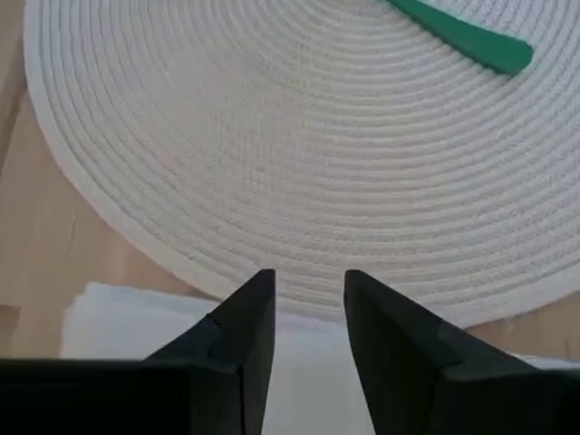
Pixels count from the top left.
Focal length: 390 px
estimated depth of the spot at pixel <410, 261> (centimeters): 16.3
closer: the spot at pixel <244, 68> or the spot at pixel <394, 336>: spot at pixel <394, 336>
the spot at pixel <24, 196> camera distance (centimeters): 18.4
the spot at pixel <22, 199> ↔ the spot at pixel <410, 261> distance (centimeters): 18.2
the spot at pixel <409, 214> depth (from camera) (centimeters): 16.9
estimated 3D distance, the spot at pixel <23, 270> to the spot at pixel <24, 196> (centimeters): 3.7
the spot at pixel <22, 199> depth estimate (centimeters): 18.3
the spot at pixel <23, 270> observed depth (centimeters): 17.2
